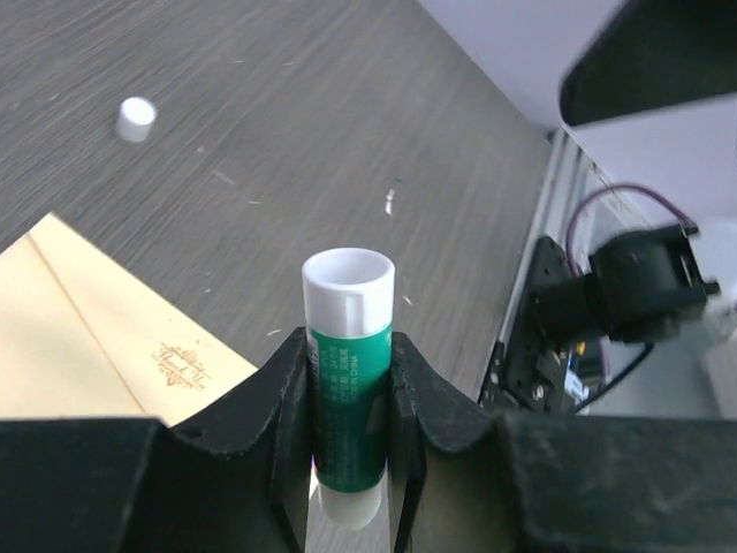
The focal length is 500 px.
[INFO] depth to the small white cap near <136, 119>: 30.1 centimeters
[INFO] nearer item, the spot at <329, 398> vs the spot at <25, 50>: the spot at <329, 398>
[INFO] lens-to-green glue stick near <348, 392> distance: 11.0 centimeters
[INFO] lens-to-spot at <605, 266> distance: 40.7 centimeters
